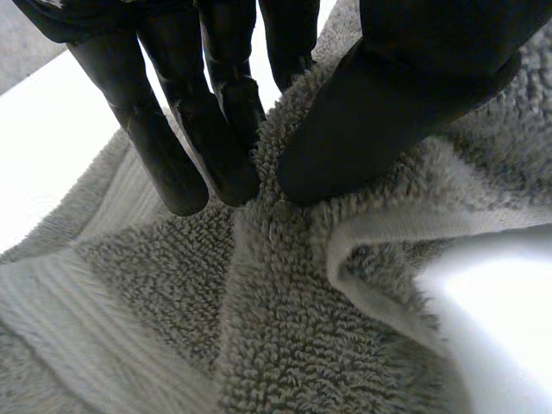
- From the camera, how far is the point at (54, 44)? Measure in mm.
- 508 millimetres
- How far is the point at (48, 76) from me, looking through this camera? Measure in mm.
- 464 millimetres
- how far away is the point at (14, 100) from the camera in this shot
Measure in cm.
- 45.1 centimetres
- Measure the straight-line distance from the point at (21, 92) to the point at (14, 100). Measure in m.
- 0.016 metres
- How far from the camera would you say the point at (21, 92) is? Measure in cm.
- 45.9 centimetres
